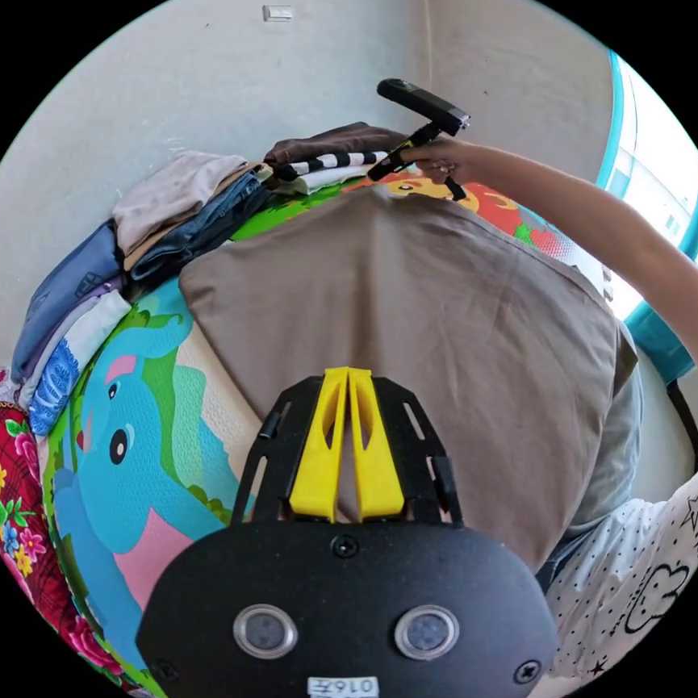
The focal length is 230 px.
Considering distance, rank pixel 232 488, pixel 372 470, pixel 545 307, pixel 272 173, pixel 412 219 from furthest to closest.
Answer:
pixel 272 173 > pixel 412 219 > pixel 545 307 > pixel 232 488 > pixel 372 470

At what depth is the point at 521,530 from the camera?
0.117 m

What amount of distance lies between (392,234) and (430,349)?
0.203 m

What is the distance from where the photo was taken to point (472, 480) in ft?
0.482

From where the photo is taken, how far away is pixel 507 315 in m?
0.222

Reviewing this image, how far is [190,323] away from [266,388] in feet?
0.612

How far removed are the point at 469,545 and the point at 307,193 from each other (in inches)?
25.04

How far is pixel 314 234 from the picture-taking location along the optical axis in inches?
13.55

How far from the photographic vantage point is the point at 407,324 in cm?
22.7

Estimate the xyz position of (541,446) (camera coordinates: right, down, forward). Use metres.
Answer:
(0.172, 0.083, 0.146)

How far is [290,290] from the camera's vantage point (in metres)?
0.282

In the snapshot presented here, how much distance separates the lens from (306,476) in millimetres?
66

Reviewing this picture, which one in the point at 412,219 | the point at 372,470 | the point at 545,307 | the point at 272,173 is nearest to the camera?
the point at 372,470

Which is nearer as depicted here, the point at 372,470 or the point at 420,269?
the point at 372,470

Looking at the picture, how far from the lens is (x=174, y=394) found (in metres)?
0.229

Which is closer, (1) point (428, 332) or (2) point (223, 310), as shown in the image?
(1) point (428, 332)

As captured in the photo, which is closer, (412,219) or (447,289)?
(447,289)

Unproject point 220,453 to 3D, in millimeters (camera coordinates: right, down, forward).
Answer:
(-127, 99, 188)

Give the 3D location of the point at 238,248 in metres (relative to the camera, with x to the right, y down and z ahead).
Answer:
(-0.180, -0.168, 0.331)

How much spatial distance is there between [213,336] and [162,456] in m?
0.157

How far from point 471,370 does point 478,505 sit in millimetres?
120

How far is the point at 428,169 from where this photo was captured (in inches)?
12.93

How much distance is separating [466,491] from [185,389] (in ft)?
1.023
